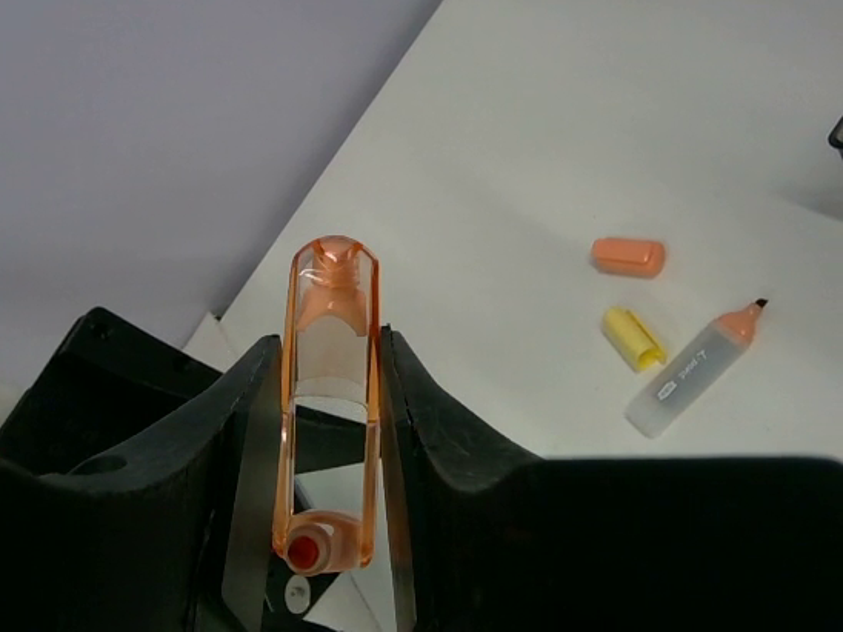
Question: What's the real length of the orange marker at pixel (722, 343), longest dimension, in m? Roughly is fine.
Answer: 0.10 metres.

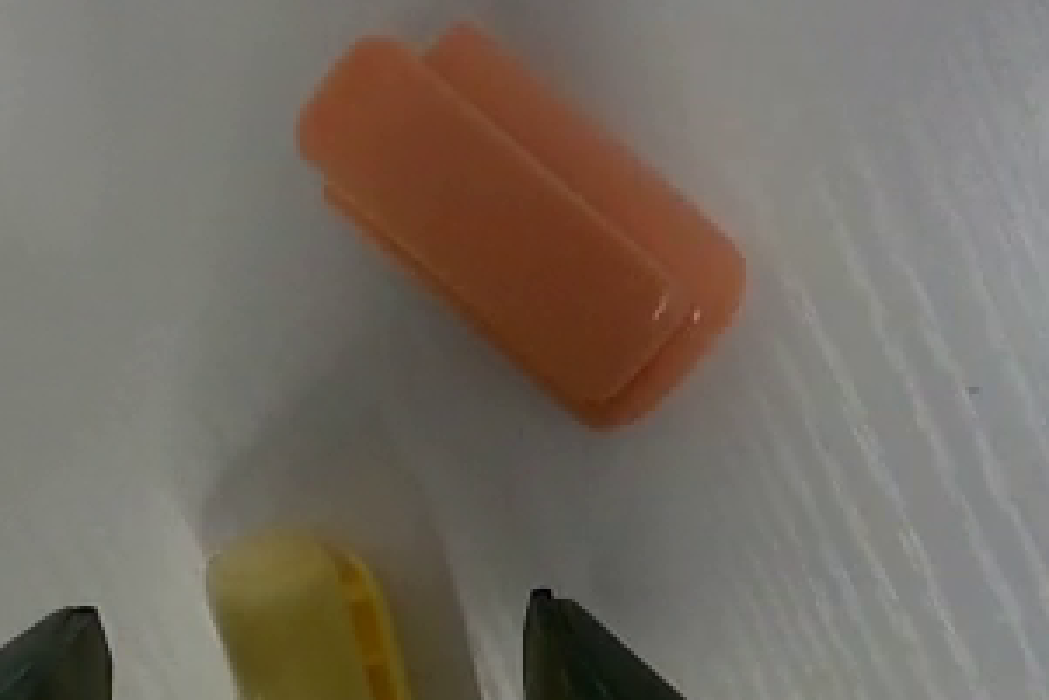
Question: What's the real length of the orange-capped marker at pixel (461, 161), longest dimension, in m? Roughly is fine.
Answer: 0.04 metres.

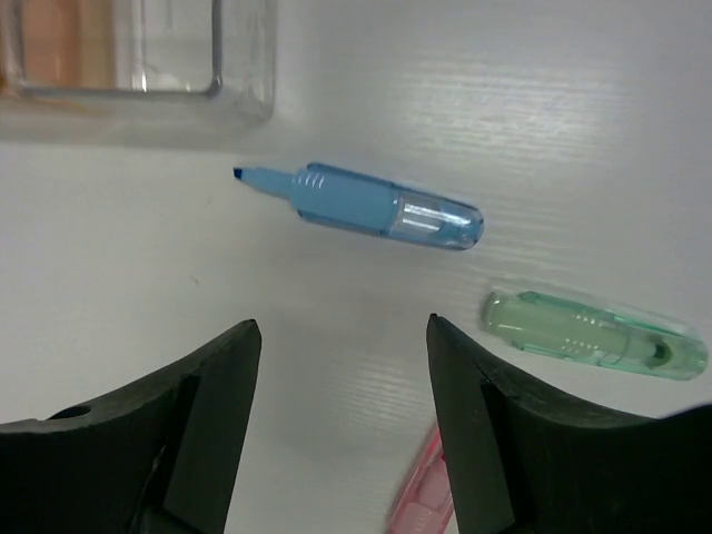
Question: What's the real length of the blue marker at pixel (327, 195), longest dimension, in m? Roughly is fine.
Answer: 0.12 metres.

